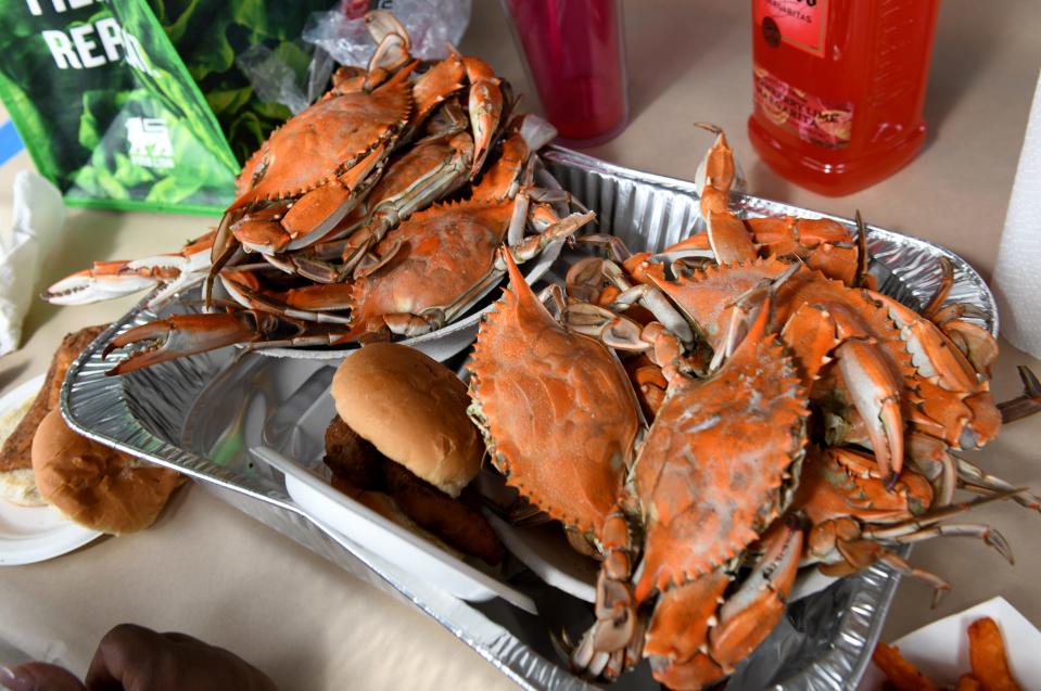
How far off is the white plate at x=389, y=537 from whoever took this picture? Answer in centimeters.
55.6 centimetres.
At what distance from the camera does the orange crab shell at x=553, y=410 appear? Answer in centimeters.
57.5 centimetres.
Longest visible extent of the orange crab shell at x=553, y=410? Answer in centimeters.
13.8 centimetres.
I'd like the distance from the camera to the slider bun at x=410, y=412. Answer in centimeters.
59.8 centimetres.
